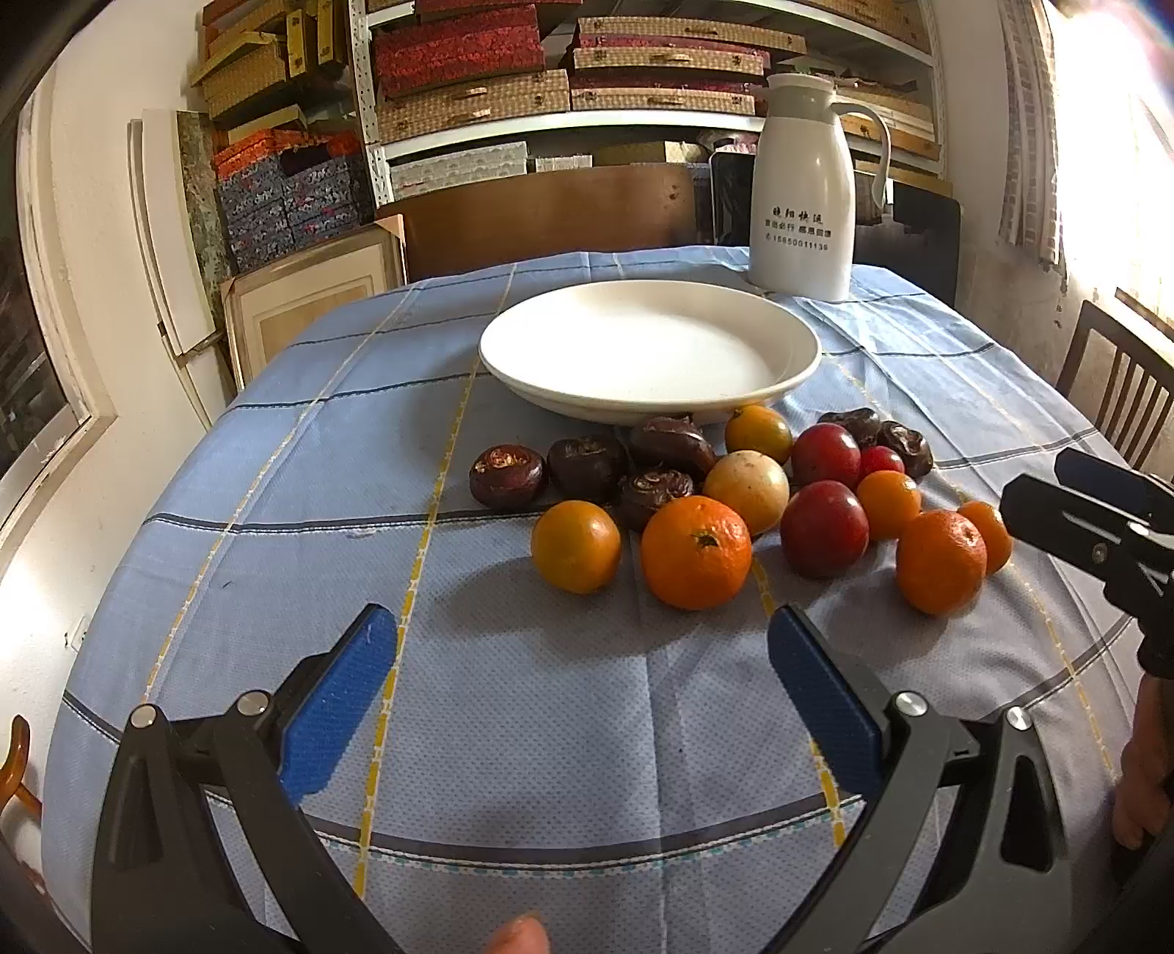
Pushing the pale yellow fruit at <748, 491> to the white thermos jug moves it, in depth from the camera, farther
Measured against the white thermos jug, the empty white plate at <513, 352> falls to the left in the image.
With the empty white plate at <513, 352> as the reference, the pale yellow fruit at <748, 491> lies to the right in the picture.
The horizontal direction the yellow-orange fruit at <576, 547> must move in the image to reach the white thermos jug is right.
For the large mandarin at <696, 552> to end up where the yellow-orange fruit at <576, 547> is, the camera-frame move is 4.3 centimeters left, 0.0 centimeters up and 1.4 centimeters forward.
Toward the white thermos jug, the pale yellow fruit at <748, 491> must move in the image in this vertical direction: up.
